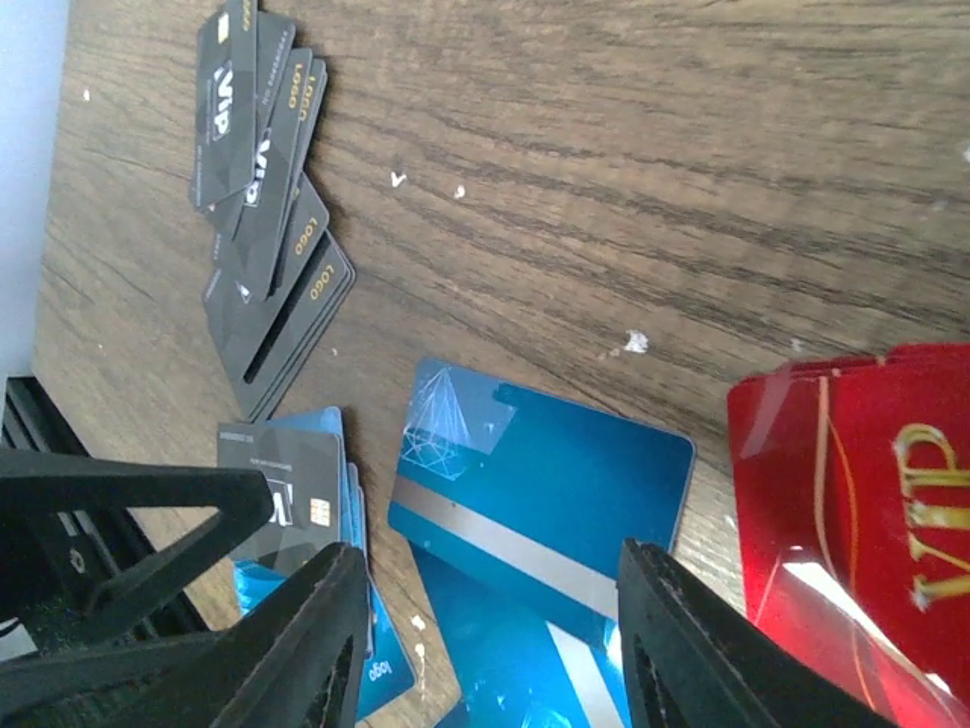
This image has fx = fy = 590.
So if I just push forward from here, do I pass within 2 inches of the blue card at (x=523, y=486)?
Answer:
Yes
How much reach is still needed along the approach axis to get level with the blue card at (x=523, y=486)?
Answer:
2 inches
